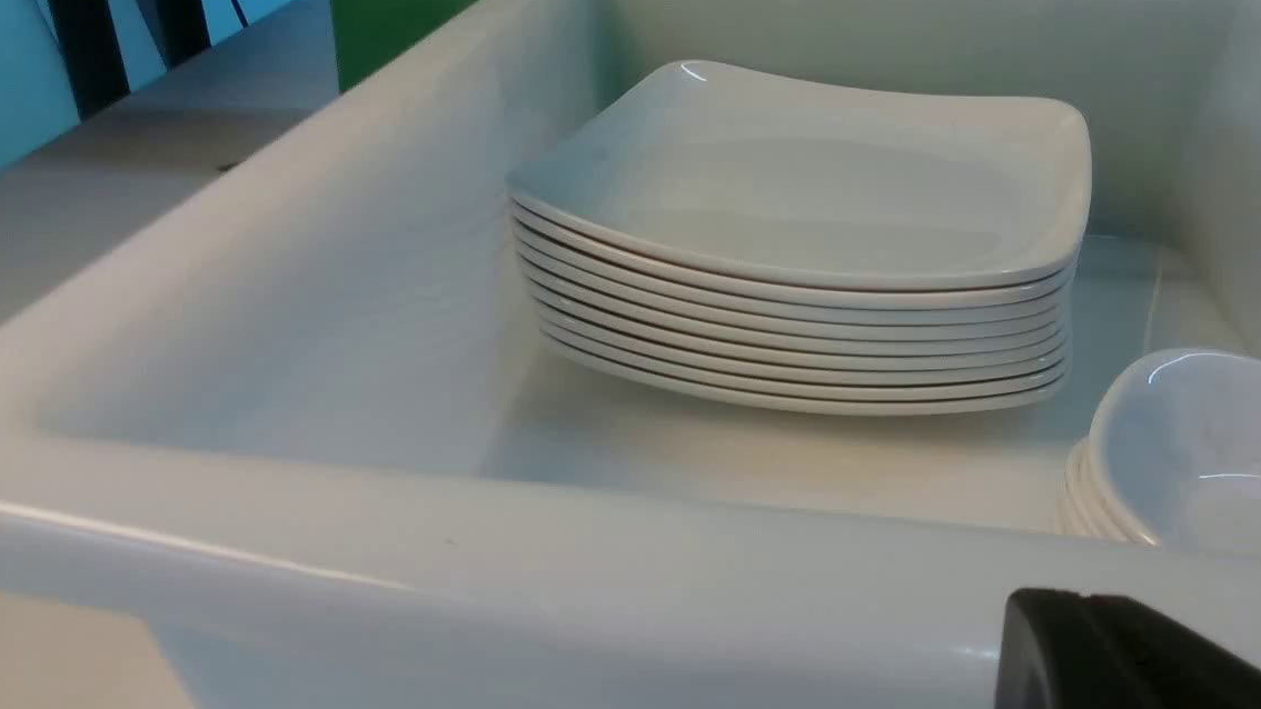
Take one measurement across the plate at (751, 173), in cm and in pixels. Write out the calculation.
Actual size: about 23.1 cm
Edge pixels: (550, 151), (1088, 210)
Size in pixels = sqrt((1088 - 550)^2 + (210 - 151)^2) = 541 px
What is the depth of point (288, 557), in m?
0.148
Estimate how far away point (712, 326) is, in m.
0.391
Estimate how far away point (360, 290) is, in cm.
30.6
